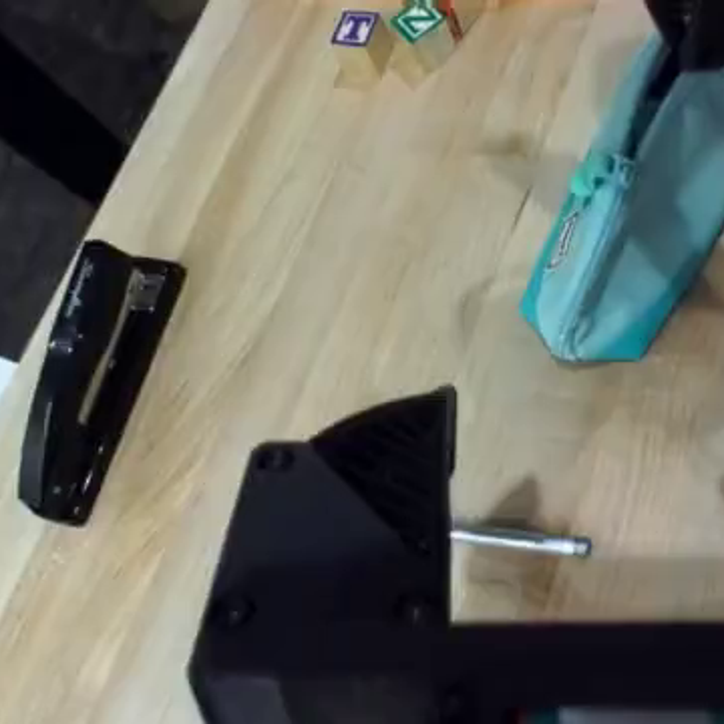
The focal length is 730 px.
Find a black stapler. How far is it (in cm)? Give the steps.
Location: (125, 288)
Opposite edges: (34, 511), (135, 257)
Apparent size = sqrt((135 - 34)**2 + (511 - 257)**2) = 273 px
Real size ~ 16.9 cm
Depth = focal length * real size / apparent size = 730 * 16.9 / 273 = 45.2 cm
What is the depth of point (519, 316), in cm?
43.6
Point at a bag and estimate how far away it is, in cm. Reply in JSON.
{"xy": [660, 173], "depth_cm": 35.1}
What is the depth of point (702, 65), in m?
0.324
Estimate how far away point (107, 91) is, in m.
1.874
